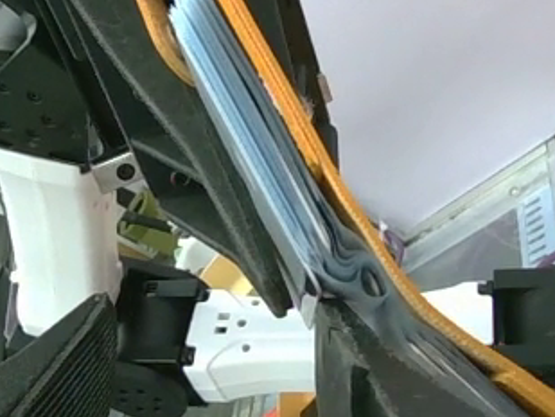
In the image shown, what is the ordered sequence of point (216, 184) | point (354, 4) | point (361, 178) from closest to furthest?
1. point (216, 184)
2. point (354, 4)
3. point (361, 178)

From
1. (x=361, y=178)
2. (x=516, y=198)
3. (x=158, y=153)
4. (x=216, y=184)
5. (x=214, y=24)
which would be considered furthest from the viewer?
(x=361, y=178)

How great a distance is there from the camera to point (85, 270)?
442 mm

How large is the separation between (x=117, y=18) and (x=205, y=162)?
0.140 feet

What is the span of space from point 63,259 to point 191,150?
27.2 cm

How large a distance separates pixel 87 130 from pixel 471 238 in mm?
514

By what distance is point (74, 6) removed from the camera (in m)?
0.189

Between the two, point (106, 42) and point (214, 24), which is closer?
point (214, 24)

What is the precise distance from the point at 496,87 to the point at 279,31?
0.562 meters

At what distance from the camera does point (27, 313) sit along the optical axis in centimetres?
47.5

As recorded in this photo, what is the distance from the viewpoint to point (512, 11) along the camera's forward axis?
0.657 meters

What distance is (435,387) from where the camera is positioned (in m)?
0.098

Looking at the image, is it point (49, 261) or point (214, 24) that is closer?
point (214, 24)

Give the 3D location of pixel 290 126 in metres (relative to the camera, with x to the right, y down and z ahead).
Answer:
(0.002, -0.015, 0.140)

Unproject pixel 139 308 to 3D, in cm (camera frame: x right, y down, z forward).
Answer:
(-9.4, 6.7, 52.0)

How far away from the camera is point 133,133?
8.57 inches

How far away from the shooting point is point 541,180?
28.77 inches

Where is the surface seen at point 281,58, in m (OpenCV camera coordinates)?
(0.001, -0.038, 0.195)

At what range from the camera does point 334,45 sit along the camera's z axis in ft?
2.315

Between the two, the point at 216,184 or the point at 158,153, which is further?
the point at 158,153

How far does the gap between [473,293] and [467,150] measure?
1.076 feet

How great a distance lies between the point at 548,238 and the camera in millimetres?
685

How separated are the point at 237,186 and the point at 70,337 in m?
0.068
